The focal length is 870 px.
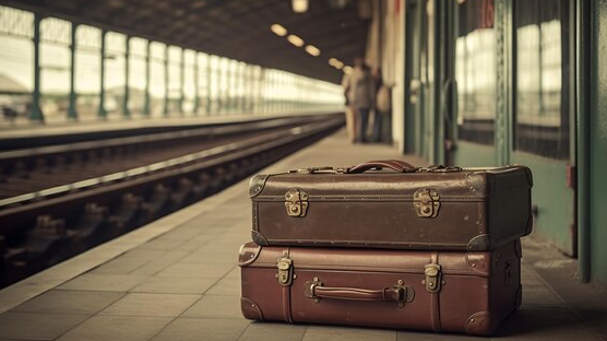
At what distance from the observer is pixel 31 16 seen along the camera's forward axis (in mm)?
24679

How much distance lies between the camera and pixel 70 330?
137 inches

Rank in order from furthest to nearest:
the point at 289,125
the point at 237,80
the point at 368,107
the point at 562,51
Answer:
1. the point at 237,80
2. the point at 289,125
3. the point at 368,107
4. the point at 562,51

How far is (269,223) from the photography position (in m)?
3.65

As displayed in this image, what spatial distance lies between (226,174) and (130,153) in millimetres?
3798

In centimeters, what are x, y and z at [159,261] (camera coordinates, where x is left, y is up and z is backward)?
(86, -55, -522)

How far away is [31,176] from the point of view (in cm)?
1262

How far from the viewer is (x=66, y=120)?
28.8 meters

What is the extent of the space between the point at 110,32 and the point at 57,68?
12.0 feet

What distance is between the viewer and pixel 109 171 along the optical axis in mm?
14110

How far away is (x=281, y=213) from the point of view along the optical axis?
143 inches

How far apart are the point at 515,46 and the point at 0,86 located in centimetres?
2992

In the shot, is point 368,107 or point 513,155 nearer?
point 513,155

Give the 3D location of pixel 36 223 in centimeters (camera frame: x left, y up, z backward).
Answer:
(238, -47, -778)

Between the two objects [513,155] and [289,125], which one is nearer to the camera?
[513,155]

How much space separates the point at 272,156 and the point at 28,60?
886 centimetres

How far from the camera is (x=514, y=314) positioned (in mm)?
3652

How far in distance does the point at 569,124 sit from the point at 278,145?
18249mm

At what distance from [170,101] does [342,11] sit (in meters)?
10.1

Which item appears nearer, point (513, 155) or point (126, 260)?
point (126, 260)

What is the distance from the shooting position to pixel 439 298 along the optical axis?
10.9ft

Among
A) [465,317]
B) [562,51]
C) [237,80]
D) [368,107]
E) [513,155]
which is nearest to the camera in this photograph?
[465,317]

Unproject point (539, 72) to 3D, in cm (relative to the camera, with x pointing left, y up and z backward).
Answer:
(-155, 64, -572)
